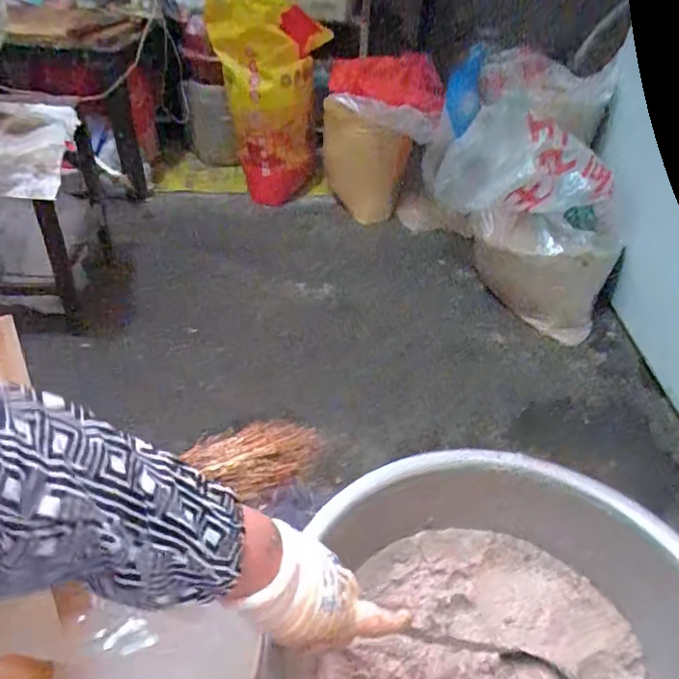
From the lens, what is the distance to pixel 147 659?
0.593 meters

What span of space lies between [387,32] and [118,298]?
116.9 cm

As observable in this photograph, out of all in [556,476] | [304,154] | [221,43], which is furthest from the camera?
[304,154]

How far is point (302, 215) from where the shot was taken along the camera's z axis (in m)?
1.745

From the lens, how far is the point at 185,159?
191.1 cm

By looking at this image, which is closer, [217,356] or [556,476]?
[556,476]

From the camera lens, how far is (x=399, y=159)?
1609 mm

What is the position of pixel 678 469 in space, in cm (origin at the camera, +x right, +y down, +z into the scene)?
(67.1, 25.7, 110.2)

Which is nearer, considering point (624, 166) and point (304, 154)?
point (624, 166)

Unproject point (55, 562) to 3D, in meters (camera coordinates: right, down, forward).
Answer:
(-0.141, 0.111, 0.277)

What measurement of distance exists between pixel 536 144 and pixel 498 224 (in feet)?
0.679

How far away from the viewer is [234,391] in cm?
142.1

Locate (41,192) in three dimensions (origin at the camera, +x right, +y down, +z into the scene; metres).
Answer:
(-0.570, -0.282, 1.066)

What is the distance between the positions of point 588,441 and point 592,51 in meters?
1.099

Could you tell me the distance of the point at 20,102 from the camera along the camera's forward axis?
1281 millimetres

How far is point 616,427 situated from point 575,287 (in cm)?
35.8

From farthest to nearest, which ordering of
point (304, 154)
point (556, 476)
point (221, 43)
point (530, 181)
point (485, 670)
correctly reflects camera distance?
point (304, 154) > point (221, 43) > point (530, 181) > point (556, 476) > point (485, 670)

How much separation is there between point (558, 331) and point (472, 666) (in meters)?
1.001

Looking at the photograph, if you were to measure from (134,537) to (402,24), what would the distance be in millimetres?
1829

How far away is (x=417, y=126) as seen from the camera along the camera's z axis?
152.1cm

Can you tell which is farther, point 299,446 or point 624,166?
point 624,166

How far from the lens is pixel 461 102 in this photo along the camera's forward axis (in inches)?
55.37

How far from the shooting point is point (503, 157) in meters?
1.349
